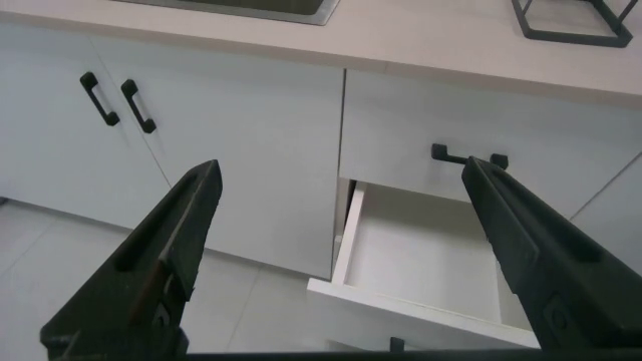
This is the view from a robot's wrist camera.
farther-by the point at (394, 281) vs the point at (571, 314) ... 55.3 centimetres
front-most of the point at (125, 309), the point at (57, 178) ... the point at (125, 309)
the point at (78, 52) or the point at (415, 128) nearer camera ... the point at (415, 128)
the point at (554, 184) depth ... 46.1 centimetres
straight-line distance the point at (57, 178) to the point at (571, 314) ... 110.1 centimetres
